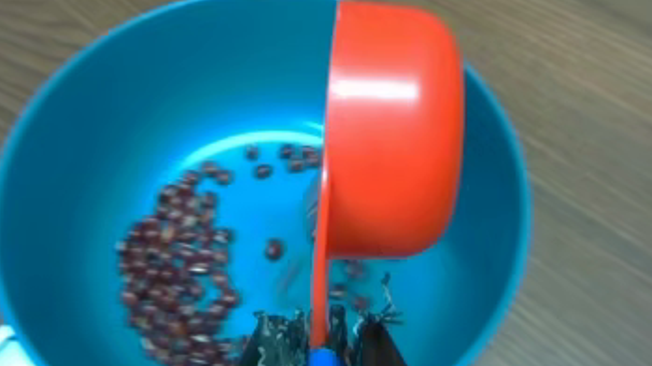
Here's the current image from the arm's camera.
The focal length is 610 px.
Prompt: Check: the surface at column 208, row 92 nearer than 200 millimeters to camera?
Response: No.

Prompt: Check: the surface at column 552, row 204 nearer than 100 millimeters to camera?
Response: No.

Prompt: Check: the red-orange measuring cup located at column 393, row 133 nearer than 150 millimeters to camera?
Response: Yes.

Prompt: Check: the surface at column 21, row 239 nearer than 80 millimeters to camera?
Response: No.

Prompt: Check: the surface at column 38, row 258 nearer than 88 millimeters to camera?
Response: No.

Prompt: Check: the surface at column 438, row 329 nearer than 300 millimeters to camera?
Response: Yes.

